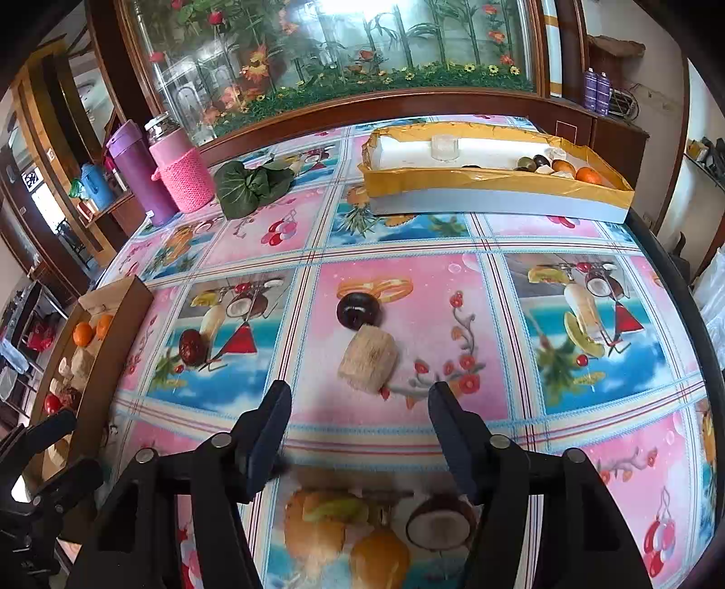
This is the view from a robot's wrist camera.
- Checking: how far is the surface at (324, 91) from the surface at (223, 252), in centimeters? Roughly is fine.
= 110
- Judging from the image, how far is the surface at (432, 332) from the surface at (312, 540), in centimeters? Roughly is fine.
= 14
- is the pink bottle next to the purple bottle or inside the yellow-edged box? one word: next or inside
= next
- How far is the glossy table seen at (408, 254) from the surface at (356, 480), in centimeters? Roughly is fine.
= 16
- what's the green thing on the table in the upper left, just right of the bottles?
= a bunch of green leaves
- Which has the larger distance to the camera, the glossy table seen at (408, 254) or the surface at (304, 138)?
= surface at (304, 138)
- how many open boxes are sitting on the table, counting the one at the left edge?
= There are two open boxes.
